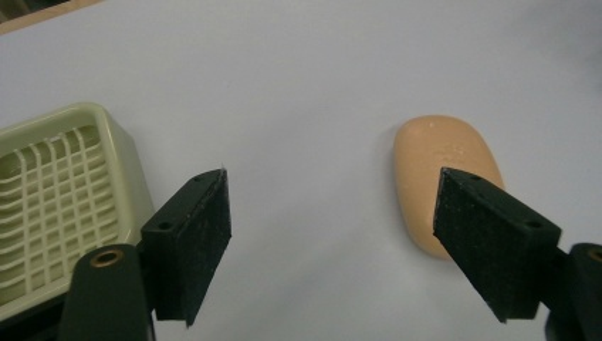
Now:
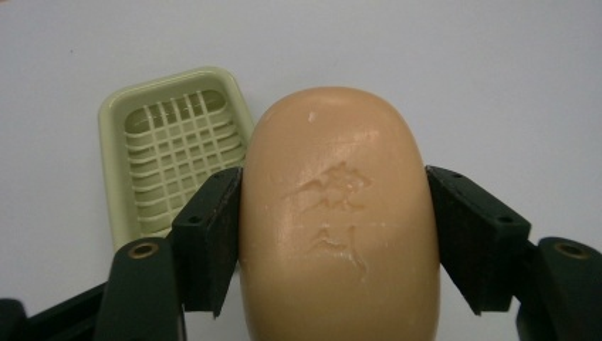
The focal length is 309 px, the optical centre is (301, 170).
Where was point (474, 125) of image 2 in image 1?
[367, 126]
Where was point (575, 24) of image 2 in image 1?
[470, 17]
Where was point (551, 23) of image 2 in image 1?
[447, 18]
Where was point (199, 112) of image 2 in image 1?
[75, 149]
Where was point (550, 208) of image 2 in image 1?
hidden
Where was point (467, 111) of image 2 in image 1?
[361, 113]
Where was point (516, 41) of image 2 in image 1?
[412, 39]
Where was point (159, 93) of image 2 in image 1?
[28, 135]
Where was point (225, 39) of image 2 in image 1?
[121, 75]
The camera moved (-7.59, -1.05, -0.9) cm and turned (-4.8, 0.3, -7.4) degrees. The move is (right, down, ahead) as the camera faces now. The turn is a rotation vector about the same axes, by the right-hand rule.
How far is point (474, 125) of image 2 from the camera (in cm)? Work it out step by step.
Match in image 1: (367, 126)
Lens distortion: small
With the camera's turn undone = (367, 126) rotated by (4.8, -0.3, 7.4) degrees = (373, 108)
Parallax in x = 373 − 474 = -101 px
Pixels from centre = 373 − 301 = 72 px
Depth = (focal length × move right − pixels from centre × move ahead) / parallax = (309 × (-7.59) − 72 × (-0.9)) / (-101) = (-2345.31 − (-64.8)) / (-101) = -2280.51 / (-101) = 22.6 cm
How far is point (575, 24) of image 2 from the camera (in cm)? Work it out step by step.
Match in image 1: (470, 17)
Lens distortion: small
With the camera's turn undone = (470, 17) rotated by (4.8, -0.3, 7.4) degrees = (496, 8)
Parallax in x = 496 − 575 = -79 px
Pixels from centre = 496 − 301 = 195 px
Depth = (focal length × move right − pixels from centre × move ahead) / parallax = (309 × (-7.59) − 195 × (-0.9)) / (-79) = (-2345.31 − (-175.5)) / (-79) = -2169.81 / (-79) = 27.5 cm
